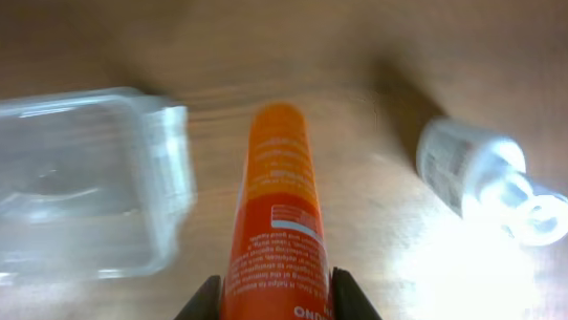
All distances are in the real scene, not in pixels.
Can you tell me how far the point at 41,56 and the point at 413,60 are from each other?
331 mm

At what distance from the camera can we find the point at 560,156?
0.306m

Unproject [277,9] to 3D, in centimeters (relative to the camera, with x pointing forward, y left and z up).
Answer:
(28.4, 0.6, 12.4)

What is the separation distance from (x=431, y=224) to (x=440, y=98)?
11.7cm

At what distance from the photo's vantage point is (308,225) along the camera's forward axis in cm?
10.1

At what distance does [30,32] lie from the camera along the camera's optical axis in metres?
0.295

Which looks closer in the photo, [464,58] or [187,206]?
[464,58]

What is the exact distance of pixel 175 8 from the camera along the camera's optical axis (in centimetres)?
28.6

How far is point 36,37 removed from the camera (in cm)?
29.6

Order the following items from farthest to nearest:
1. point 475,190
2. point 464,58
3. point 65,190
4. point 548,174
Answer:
point 65,190, point 548,174, point 464,58, point 475,190

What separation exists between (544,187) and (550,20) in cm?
13.9

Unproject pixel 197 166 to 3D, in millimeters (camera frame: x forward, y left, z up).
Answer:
(321, 83, -6)

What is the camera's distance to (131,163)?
12.72 inches

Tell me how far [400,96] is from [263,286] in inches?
10.14

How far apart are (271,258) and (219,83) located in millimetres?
241

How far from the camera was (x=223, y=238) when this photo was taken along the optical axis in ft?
1.116

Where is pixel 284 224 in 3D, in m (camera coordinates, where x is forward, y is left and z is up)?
(0.096, 0.000, -0.018)

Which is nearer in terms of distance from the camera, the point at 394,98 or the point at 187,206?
the point at 394,98

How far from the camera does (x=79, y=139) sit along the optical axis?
31.9cm

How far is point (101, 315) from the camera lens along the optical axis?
0.373 m

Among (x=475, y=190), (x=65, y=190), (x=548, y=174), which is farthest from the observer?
(x=65, y=190)

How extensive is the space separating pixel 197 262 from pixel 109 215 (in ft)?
0.339
